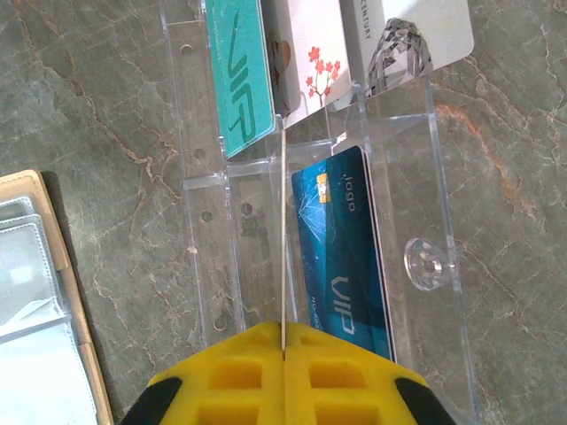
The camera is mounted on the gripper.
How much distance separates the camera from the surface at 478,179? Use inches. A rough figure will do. Around 8 in
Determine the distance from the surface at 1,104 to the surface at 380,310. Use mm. Around 232 mm
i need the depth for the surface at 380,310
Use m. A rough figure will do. Around 0.11 m
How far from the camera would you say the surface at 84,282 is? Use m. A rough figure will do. Around 0.20 m
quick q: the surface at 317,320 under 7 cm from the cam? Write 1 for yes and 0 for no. 0
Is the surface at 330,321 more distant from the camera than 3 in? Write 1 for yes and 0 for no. 1
